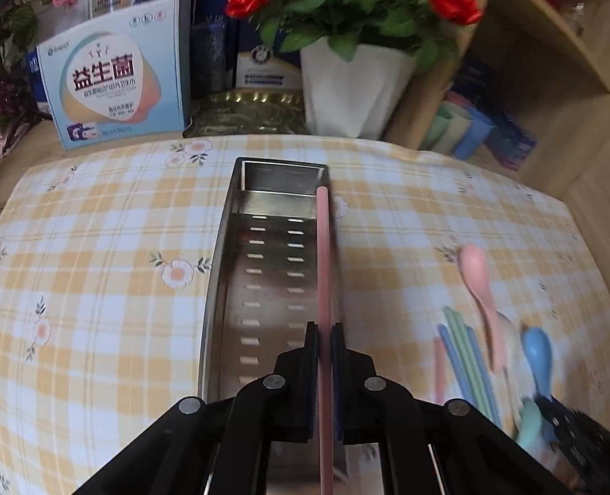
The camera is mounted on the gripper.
What's the distance from my viewpoint to pixel (192,115) (m)?
0.419 m.
How far does the camera sit from pixel (345,316) (m)?
0.228 m.
Is it the case that pixel (186,254) is closer to the camera than pixel (336,225)?
Yes.
Which of the two, pixel (521,359) or pixel (124,145), is further from the camera?
Pixel (124,145).
Camera distance of pixel (251,304) (m)?
0.222 m.
Measure pixel (192,115) to pixel (336,225), straight line. In m, please.
0.343 m.
